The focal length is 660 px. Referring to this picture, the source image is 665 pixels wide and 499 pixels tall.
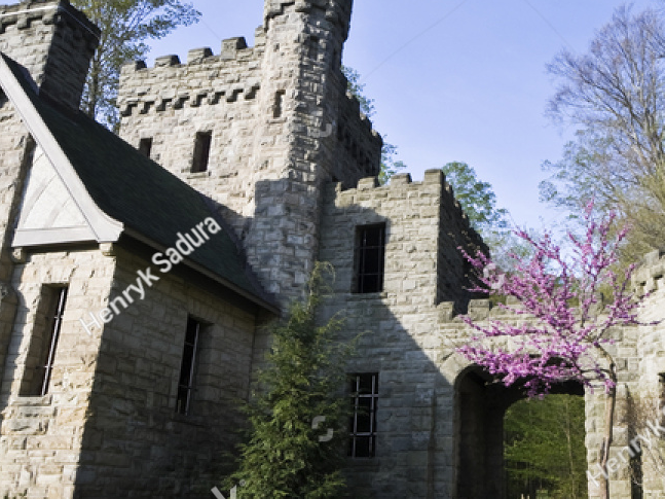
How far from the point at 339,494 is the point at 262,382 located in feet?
8.99

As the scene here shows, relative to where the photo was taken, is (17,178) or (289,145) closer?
(17,178)

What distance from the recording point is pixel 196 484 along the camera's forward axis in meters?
14.0

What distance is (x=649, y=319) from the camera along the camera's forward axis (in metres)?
12.6

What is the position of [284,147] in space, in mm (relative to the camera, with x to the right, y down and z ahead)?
(-1058, -2568, 18244)

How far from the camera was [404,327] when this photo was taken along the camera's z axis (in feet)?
53.3

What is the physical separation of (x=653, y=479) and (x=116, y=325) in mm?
10345

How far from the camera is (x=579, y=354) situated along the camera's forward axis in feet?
27.6

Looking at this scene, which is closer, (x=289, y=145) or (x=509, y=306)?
(x=509, y=306)

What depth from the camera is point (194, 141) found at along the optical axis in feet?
68.0

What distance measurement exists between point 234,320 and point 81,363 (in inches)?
162

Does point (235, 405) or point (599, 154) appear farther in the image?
point (599, 154)

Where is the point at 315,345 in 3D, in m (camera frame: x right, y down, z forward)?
(-0.25, 1.91, 13.10)

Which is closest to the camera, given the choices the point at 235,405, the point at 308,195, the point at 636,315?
the point at 636,315

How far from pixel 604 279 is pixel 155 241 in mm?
8393

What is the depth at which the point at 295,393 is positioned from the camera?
12407mm

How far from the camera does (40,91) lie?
16.3 m

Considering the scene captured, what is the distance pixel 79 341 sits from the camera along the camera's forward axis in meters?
12.6

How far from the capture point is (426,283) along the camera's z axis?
53.8 feet

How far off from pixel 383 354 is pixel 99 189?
23.1 ft

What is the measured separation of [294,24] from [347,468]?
1199cm

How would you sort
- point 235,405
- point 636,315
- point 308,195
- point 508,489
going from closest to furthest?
point 636,315 → point 235,405 → point 308,195 → point 508,489

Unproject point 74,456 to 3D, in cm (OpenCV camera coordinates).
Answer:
(-412, 349, 1176)
